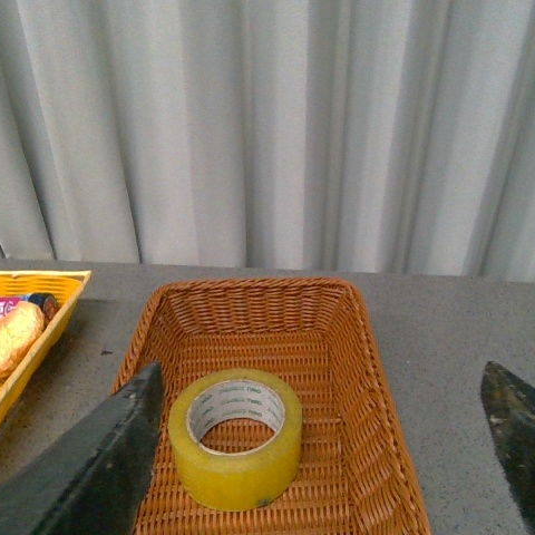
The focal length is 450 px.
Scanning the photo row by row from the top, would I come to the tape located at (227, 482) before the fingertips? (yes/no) no
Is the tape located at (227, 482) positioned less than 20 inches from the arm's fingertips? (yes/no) yes
